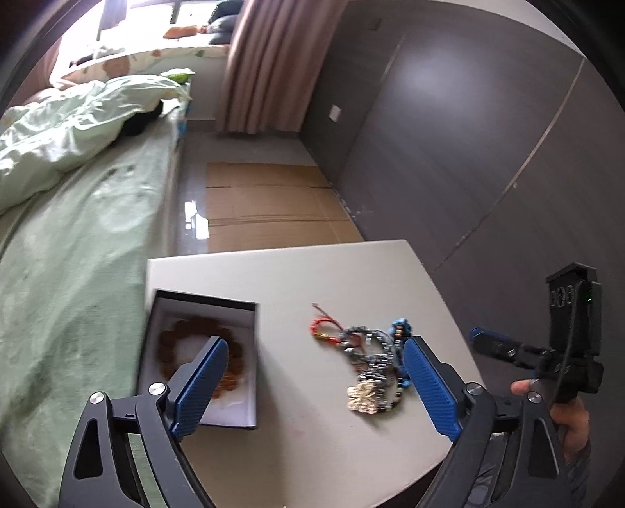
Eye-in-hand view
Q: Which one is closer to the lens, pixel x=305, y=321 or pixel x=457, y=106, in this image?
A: pixel x=305, y=321
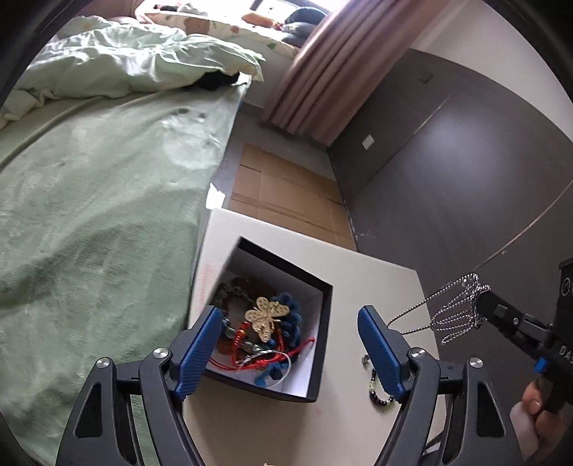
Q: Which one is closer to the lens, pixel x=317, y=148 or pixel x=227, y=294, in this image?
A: pixel x=227, y=294
